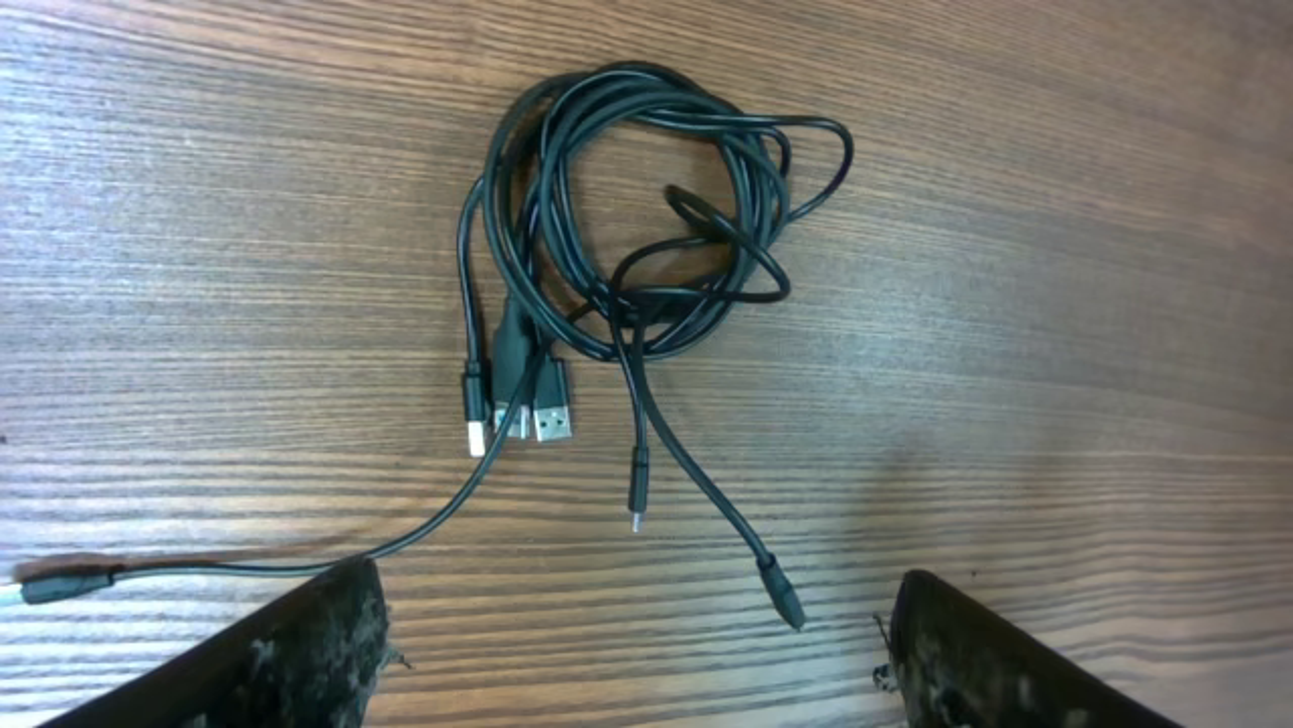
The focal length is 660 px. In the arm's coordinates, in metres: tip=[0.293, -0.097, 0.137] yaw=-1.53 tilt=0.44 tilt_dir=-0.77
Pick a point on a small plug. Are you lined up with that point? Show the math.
Small plug: pixel (550, 403)
Going straight down, the gripper lands at: (516, 403)
Error right in the image ≈ 0.013 m
Error up in the image ≈ -0.003 m
Image right, in the arm's axes = (cos(yaw), sin(yaw)) = (cos(-1.53), sin(-1.53)) = (0.041, -0.999)
Image up, in the arm's axes = (-sin(yaw), cos(yaw)) = (0.999, 0.041)
Move = error right × image right + error up × image up = 0.013 × (0.041, -0.999) + (-0.003) × (0.999, 0.041) = (-0.002, -0.013) m
Target = tip + move = (0.293, -0.097) + (-0.002, -0.013) = (0.291, -0.110) m
Distance to move = √((-0.002)² + (-0.013)²) = 0.013 m
Lined up (within 0.02 m)? 0.013 < 0.02, so yes
